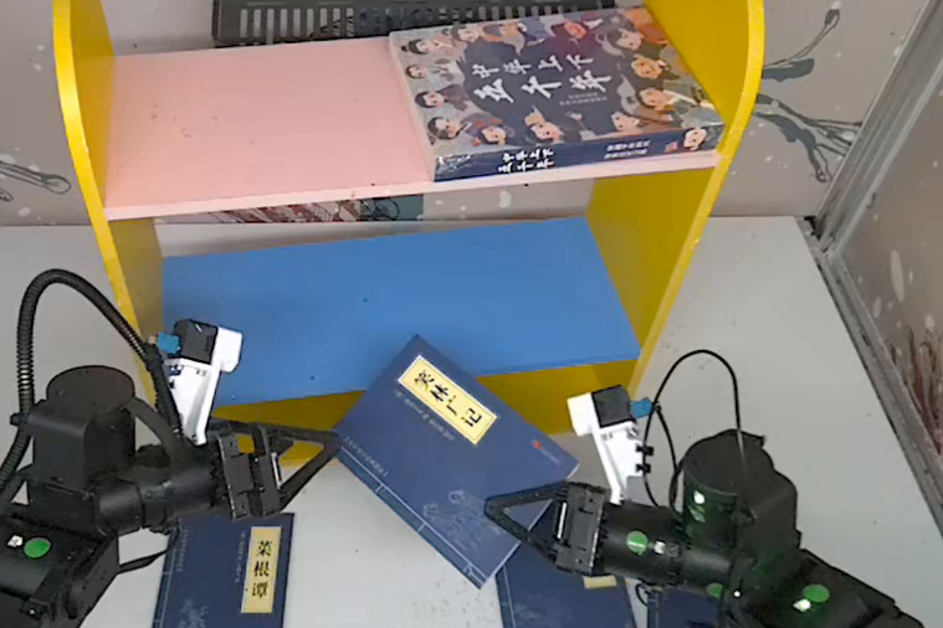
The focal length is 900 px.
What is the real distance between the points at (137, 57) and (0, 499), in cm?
40.7
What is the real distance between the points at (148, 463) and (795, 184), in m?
0.97
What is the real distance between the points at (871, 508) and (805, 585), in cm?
44.1
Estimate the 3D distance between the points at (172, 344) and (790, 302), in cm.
84.1
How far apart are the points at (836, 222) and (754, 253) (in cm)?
12.7
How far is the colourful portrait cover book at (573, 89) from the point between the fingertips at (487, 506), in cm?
34.9
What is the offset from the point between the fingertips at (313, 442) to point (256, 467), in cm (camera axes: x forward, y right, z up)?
-9.3, -3.6, -0.4
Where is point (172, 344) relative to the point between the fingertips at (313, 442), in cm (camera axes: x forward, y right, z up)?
-5.8, -10.4, 8.2
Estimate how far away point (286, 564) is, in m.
0.91
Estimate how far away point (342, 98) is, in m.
0.77
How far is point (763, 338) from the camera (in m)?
1.11
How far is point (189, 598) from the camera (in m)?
0.89
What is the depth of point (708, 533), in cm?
61.3
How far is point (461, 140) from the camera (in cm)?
69.5
